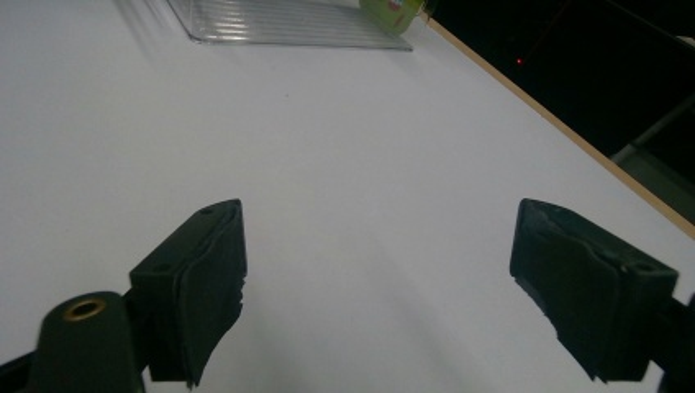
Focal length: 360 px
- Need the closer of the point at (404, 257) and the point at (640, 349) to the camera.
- the point at (640, 349)
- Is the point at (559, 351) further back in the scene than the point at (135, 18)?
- nope
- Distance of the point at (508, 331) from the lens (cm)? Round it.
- 19cm
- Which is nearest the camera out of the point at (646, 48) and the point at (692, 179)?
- the point at (646, 48)
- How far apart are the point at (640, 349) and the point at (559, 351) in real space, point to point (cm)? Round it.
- 15cm
